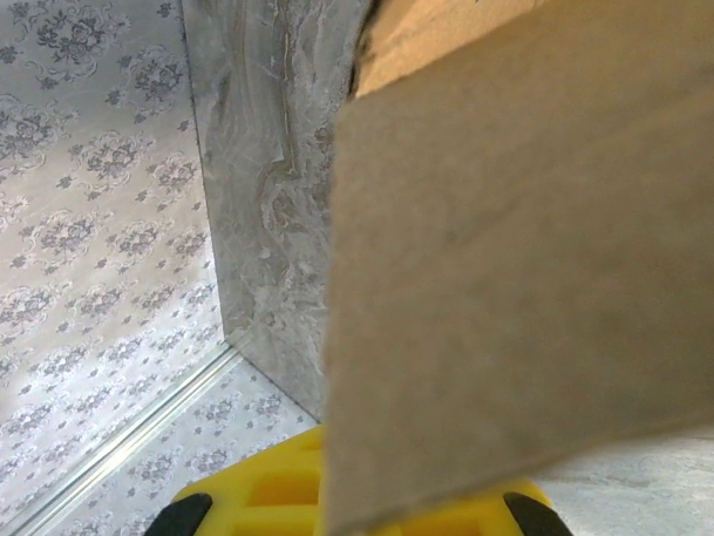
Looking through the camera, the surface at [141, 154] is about 45.4 centimetres away.
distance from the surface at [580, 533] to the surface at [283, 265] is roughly 43.3 centimetres
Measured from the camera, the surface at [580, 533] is 47.5 centimetres away.
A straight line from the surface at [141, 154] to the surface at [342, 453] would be 45.9 centimetres long.
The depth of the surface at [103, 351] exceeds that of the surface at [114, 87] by 19.0 centimetres.
